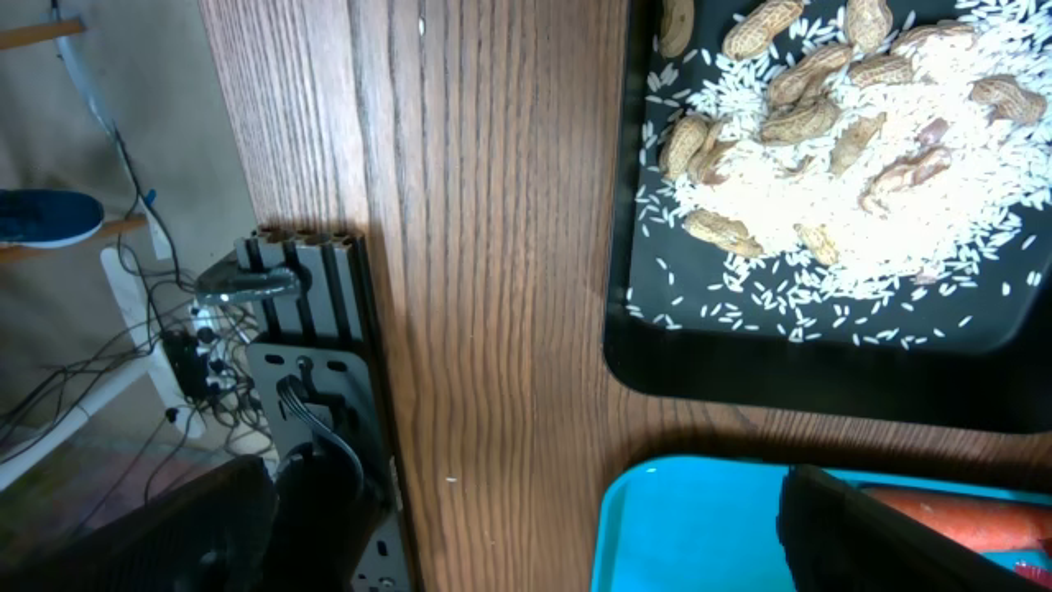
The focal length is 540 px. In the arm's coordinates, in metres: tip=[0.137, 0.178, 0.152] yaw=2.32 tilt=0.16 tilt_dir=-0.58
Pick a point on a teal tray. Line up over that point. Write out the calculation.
Teal tray: at (687, 536)
Going straight down, the gripper lands at: (585, 202)
Gap right in the image ~ 0.076 m
Gap up in the image ~ -0.205 m
Image right, in the arm's axes = (cos(yaw), sin(yaw)) = (cos(2.32), sin(2.32)) = (-0.681, 0.732)
Image up, in the arm's axes = (-sin(yaw), cos(yaw)) = (-0.732, -0.681)
Move = gap right * image right + gap up * image up = 0.076 * (-0.681, 0.732) + (-0.205) * (-0.732, -0.681) = (0.098, 0.195) m
Goal = tip + move = (0.137, 0.178) + (0.098, 0.195) = (0.235, 0.373) m
Length of the move = sqrt(0.098**2 + 0.195**2) = 0.218 m
Lined up to begin with (within 0.02 m)? 0.218 >= 0.02, so no
